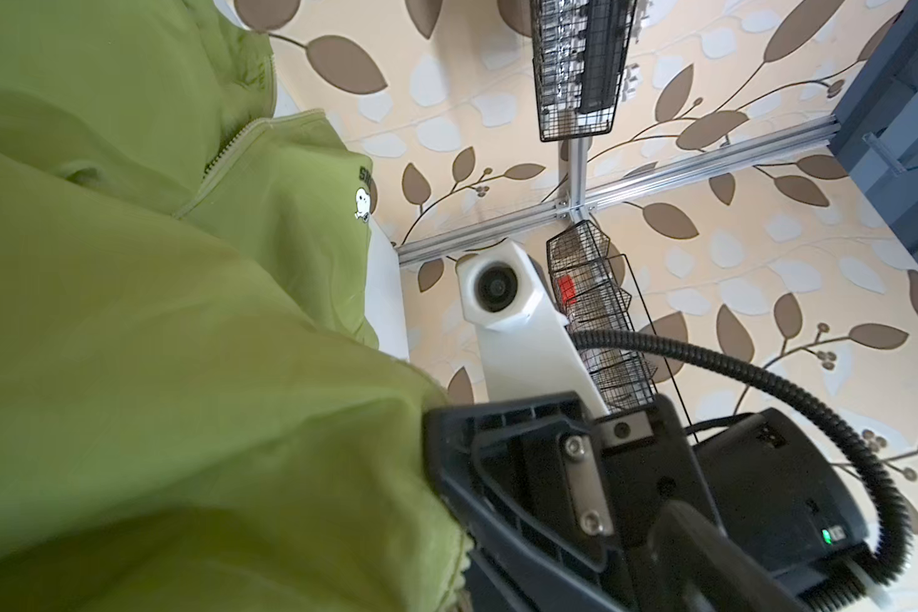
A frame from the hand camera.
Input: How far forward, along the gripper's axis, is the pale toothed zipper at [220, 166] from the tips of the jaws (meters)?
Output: 0.230
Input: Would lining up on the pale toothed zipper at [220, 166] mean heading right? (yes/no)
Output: No
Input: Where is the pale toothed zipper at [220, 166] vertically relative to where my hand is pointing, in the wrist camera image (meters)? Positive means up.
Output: 0.031
